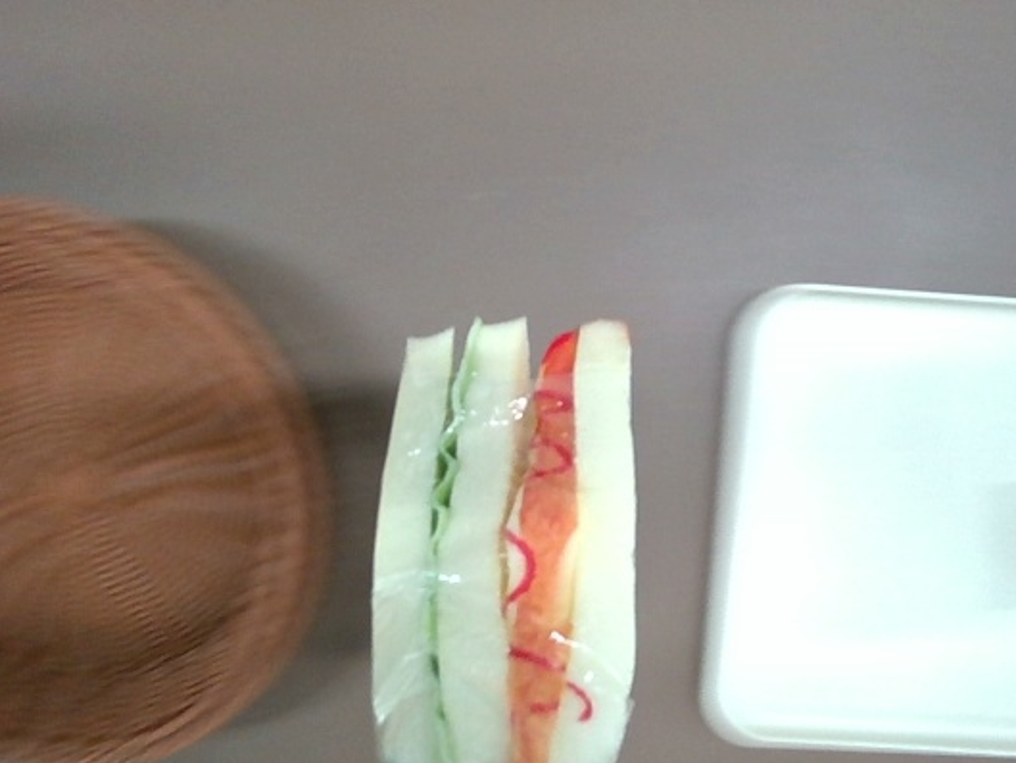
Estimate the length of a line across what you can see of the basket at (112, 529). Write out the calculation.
True size ≈ 27.5 cm
Edge pixels: (153, 237), (153, 758)
Size in the image = 758 − 237 = 521 px
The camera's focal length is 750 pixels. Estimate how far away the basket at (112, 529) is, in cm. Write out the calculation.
Depth = focal length × true size / size in the image = 750 × 27.5 / 521 = 39.6 cm
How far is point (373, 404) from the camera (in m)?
0.409
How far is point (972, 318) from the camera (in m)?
0.406
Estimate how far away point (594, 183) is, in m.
0.395
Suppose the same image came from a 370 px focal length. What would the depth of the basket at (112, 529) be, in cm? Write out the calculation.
Depth = focal length × true size / size in the image = 370 × 27.5 / 521 = 19.5 cm
